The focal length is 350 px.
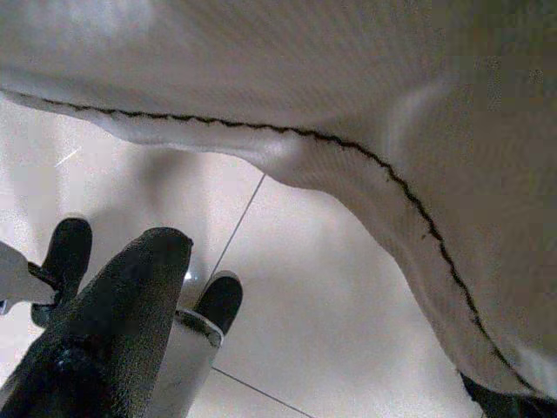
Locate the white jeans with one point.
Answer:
[348, 104]

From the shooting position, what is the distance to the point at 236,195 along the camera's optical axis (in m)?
0.636

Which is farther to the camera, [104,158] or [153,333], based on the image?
[104,158]

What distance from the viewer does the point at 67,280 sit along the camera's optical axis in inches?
23.13

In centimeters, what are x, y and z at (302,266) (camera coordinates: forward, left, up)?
(62.4, -5.1, -10.4)

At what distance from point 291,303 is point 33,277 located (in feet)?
1.296

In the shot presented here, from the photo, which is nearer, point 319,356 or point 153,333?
point 153,333

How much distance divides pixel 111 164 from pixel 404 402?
66.6cm

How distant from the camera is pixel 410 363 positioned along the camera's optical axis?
0.611 metres

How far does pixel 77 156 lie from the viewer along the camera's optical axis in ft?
2.084

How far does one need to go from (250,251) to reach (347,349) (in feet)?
0.792

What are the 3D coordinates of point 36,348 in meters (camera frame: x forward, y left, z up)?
(0.060, 0.040, -0.024)

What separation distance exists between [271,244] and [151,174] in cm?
24.9

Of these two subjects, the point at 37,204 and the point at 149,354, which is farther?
the point at 37,204

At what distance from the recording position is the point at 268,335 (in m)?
0.609

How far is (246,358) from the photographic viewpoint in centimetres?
60.7

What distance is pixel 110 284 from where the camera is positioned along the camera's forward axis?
71 millimetres

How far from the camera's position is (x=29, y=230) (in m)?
0.623
